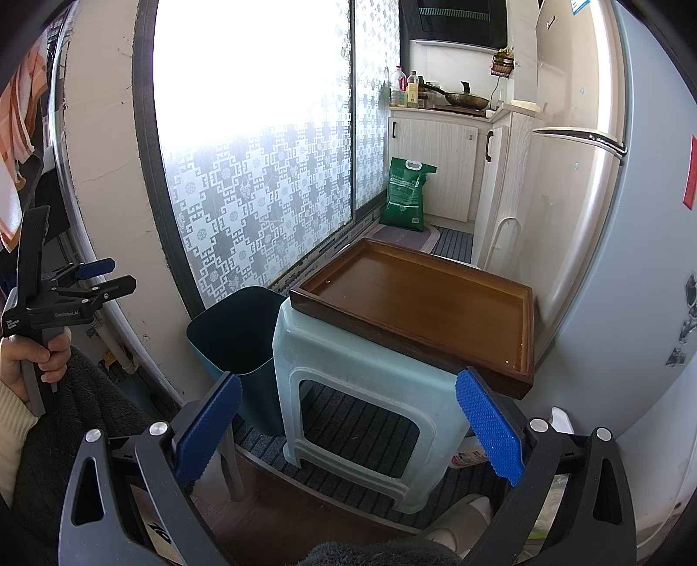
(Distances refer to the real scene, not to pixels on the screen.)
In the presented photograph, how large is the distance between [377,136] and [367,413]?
4.814 feet

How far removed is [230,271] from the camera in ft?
2.216

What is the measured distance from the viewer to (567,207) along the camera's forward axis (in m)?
0.235

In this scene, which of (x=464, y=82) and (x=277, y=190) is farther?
(x=464, y=82)

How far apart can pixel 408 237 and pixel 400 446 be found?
1.132 meters

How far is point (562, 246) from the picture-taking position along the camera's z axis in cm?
24.7

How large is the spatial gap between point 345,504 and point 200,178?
0.787 metres

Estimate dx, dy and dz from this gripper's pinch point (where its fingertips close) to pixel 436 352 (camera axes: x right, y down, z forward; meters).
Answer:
(0.080, 0.018, 0.104)

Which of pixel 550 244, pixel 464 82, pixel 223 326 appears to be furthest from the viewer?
pixel 464 82

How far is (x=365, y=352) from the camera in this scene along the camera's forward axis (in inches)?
10.36

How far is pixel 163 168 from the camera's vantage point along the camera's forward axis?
0.395m

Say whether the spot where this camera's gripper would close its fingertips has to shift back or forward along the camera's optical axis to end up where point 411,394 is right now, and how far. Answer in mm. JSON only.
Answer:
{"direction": "forward", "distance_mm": 121}

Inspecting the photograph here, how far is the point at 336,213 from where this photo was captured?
1.145 metres

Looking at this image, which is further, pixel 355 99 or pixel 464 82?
pixel 464 82

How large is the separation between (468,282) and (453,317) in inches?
3.33

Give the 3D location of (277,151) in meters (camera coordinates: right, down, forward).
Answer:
(-0.208, -0.422, 0.693)

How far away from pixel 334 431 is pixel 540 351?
497mm

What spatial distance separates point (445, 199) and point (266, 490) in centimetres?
164.6

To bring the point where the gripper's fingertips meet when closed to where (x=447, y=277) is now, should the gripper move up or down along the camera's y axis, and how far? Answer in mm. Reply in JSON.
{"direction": "up", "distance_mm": 58}

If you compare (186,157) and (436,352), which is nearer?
(436,352)

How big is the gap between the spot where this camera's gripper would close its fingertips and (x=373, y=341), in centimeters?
14.1

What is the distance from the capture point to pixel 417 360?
250 mm

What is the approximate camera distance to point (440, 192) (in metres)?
1.459

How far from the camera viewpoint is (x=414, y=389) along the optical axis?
9.65 inches

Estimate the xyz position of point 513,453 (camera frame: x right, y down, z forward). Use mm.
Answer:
(51, 50, 60)

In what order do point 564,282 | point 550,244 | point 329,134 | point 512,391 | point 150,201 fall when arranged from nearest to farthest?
1. point 512,391
2. point 564,282
3. point 550,244
4. point 150,201
5. point 329,134

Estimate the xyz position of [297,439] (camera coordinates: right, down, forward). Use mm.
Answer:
(-91, 265, 428)
